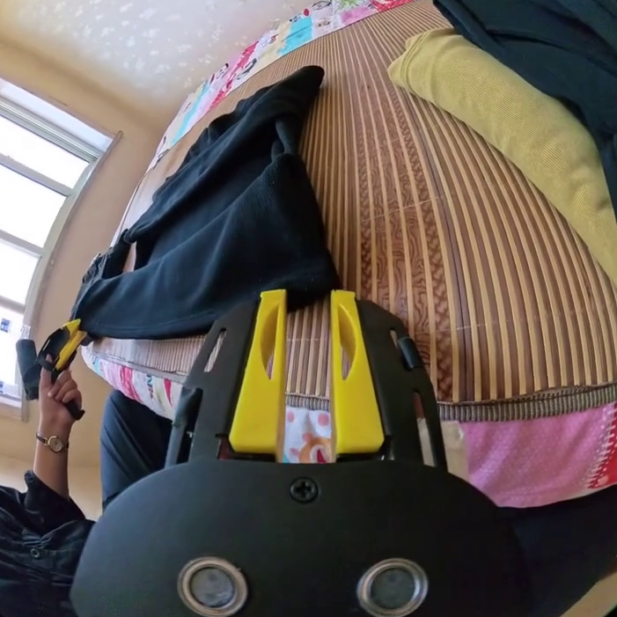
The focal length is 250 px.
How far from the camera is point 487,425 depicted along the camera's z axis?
108 millimetres

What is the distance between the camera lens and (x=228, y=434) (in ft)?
0.203

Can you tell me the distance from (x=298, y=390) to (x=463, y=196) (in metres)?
0.198

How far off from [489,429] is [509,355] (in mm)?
43

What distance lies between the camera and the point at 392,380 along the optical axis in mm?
76

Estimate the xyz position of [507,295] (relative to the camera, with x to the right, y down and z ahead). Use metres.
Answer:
(0.121, -0.007, 0.122)

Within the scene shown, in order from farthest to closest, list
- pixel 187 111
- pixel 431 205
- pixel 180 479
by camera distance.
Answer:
pixel 187 111 → pixel 431 205 → pixel 180 479

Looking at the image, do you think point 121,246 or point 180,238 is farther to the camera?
point 121,246

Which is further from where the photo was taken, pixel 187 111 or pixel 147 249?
pixel 187 111

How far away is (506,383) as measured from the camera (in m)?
0.108

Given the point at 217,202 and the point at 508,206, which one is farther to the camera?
the point at 217,202

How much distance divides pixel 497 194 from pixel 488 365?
0.123m

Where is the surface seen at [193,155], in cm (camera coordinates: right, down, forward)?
(-28.9, -38.4, 50.7)

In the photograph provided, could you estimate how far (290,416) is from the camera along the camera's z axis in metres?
0.188

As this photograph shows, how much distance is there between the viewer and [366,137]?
23.7 cm

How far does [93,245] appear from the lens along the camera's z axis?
1166 millimetres

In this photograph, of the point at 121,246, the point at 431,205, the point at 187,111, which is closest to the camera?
the point at 431,205

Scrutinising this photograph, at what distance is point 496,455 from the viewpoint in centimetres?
10.2

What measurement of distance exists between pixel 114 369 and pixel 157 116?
1.951 metres

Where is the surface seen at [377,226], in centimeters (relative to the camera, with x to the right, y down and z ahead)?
(5.8, -6.9, 19.7)

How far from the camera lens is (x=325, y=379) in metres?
0.183

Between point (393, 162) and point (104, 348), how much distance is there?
81.6 centimetres

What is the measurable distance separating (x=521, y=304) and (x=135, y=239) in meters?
0.650
